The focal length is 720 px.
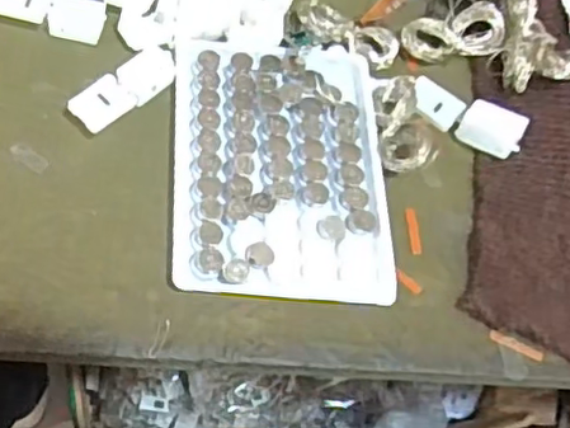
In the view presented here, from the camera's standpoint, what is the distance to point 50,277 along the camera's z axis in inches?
11.37

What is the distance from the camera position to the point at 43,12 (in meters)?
0.339

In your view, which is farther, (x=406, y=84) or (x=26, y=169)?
(x=406, y=84)

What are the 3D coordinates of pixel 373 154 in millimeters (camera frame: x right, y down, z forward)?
(37, -27, 349)

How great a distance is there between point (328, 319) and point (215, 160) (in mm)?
84

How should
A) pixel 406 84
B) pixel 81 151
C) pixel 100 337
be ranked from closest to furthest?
pixel 100 337 → pixel 81 151 → pixel 406 84

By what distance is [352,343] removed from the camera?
0.310 meters

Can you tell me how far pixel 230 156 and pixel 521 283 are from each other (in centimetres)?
13.4

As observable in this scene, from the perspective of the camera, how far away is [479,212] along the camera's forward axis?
354 mm

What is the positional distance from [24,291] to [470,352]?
0.186 metres

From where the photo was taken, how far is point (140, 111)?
331 millimetres

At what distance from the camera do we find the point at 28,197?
0.992 ft

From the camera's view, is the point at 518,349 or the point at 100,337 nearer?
the point at 100,337

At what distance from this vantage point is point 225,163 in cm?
32.7

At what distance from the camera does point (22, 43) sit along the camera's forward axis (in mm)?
335

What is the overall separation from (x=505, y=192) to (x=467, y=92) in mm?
57

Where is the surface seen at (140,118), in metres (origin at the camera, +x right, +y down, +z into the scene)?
(-0.067, -0.044, 0.330)

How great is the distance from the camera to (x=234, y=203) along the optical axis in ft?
1.044

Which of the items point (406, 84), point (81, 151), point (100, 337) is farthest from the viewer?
point (406, 84)

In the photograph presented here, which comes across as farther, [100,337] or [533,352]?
[533,352]

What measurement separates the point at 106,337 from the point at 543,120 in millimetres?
235

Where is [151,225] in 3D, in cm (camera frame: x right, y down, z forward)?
(-5.8, 0.5, 31.1)

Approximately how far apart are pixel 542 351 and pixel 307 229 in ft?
0.347
